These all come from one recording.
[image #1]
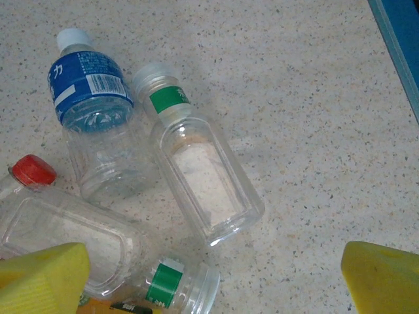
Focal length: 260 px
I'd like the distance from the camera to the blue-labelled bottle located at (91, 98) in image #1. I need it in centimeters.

around 20.1 centimeters

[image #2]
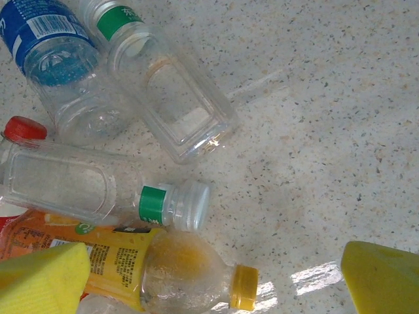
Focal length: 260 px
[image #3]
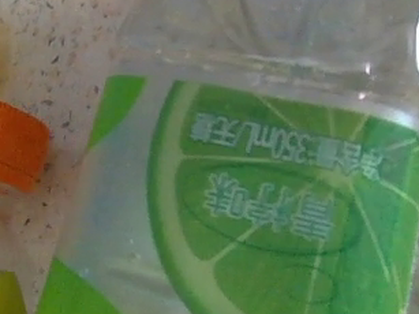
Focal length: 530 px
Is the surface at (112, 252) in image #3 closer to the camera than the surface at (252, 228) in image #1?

yes

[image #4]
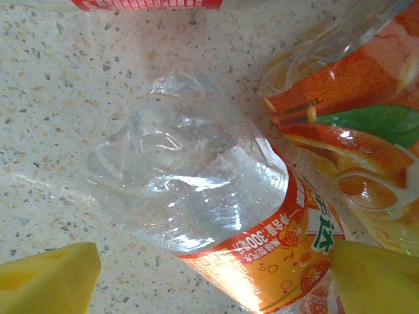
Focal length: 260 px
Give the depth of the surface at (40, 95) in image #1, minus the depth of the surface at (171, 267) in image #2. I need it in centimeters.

8.6 centimeters

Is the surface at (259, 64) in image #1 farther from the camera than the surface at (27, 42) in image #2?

yes

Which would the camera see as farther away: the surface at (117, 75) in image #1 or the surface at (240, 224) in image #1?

the surface at (117, 75) in image #1

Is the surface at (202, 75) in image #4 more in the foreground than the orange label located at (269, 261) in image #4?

no

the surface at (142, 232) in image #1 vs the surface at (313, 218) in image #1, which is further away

the surface at (313, 218) in image #1

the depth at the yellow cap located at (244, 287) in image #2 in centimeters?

around 18.1 centimeters

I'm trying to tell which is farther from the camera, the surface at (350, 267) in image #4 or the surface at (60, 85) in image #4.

the surface at (60, 85) in image #4

